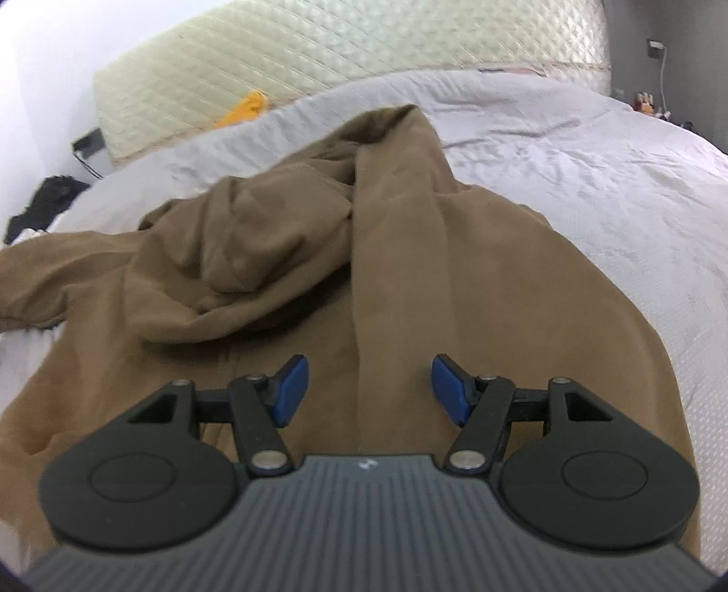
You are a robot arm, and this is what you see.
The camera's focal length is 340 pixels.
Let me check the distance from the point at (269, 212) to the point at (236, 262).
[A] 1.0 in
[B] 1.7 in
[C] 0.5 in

[B]

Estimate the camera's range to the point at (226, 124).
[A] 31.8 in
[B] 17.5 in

[A]

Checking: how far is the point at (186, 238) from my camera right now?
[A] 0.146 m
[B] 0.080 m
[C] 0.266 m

[C]

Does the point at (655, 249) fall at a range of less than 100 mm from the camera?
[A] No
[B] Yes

[A]

